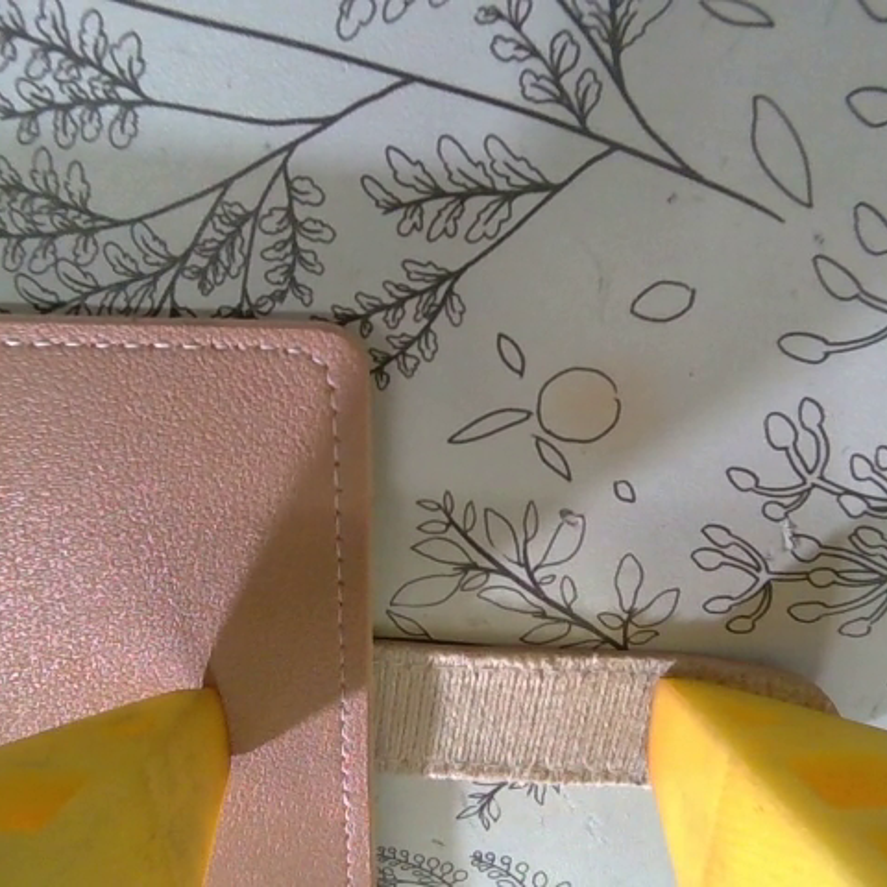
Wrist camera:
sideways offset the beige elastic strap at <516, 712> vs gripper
Approximately 1.0 cm right.

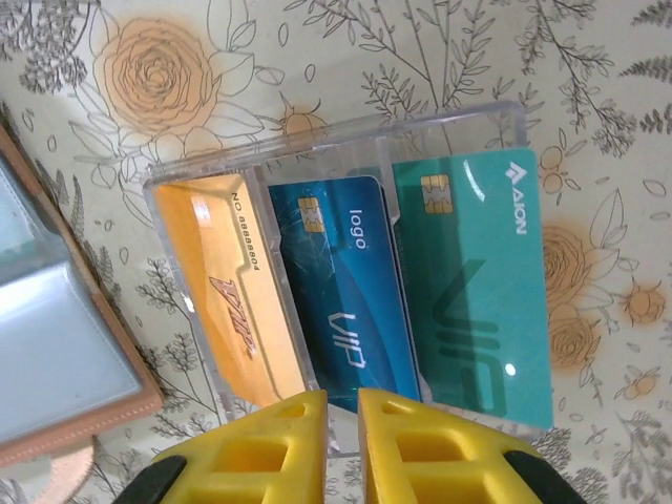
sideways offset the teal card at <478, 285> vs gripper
Approximately 3.9 cm right.

